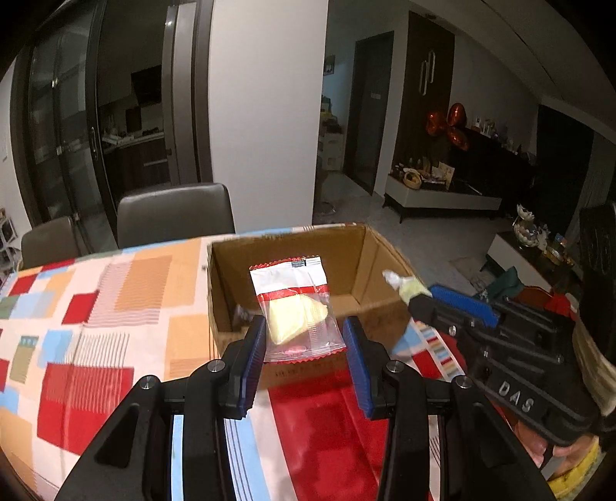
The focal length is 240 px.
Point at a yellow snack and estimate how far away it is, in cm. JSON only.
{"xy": [292, 315], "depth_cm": 12.4}
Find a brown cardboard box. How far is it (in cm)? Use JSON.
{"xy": [354, 253], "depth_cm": 37.5}
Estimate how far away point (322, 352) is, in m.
0.12
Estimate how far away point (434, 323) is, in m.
0.13
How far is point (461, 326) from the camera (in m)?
0.11
